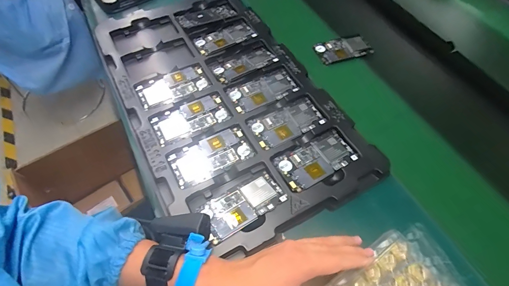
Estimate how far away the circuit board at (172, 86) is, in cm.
53.6
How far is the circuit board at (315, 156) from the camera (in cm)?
45.3
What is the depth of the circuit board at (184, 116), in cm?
49.6
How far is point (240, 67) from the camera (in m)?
0.559
